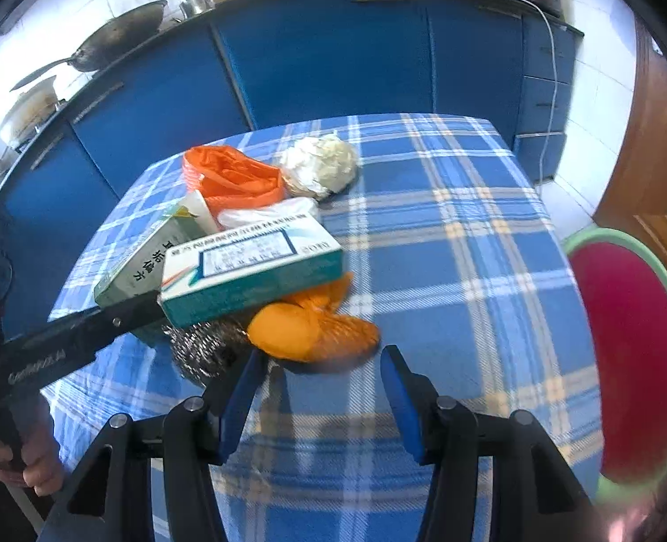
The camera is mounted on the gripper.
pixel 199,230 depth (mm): 156
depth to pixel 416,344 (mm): 133
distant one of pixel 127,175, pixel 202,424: pixel 127,175
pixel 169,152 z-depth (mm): 493
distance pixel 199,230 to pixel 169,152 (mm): 502
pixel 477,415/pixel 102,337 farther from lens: pixel 102,337
